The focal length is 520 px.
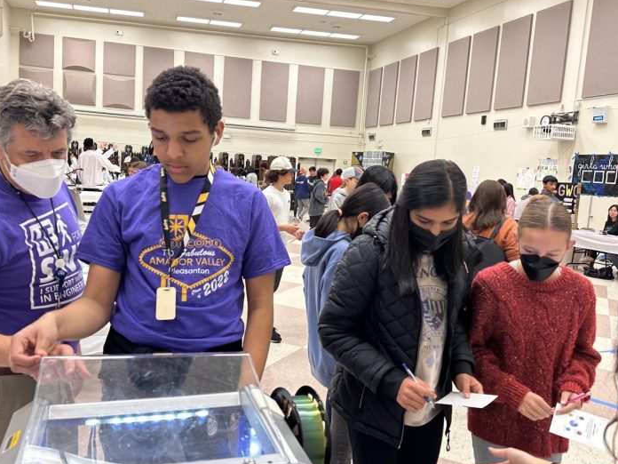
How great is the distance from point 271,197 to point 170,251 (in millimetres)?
3630

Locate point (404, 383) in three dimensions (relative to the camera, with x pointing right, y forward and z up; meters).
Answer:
(0.26, 1.46, -0.42)

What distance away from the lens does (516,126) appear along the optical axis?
11159 millimetres

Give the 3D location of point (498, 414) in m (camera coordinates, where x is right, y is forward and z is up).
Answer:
(0.59, 1.67, -0.57)

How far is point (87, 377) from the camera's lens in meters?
0.90

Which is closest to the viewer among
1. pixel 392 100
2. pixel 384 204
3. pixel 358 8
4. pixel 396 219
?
pixel 396 219

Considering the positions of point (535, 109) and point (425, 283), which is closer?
point (425, 283)

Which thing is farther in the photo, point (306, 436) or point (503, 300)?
point (503, 300)

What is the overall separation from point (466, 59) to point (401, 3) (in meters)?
2.14

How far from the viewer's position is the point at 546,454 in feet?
5.48

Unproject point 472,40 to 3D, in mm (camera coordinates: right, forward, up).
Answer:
(3874, 12581, 4542)

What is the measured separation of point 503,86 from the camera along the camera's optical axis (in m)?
11.5

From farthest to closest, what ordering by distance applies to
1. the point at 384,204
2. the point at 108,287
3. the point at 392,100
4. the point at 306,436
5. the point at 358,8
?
1. the point at 392,100
2. the point at 358,8
3. the point at 384,204
4. the point at 108,287
5. the point at 306,436

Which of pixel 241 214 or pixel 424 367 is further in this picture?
pixel 424 367

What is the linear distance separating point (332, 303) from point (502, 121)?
11.0 metres

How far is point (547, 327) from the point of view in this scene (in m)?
1.62

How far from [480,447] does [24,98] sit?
1.69m

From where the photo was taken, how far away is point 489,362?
1653 millimetres

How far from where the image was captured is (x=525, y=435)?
165 centimetres

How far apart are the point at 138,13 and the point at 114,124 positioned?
3.28 meters

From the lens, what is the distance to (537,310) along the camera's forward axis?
5.35 ft

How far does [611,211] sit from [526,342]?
8.33 meters

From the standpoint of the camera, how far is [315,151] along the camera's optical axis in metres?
17.4
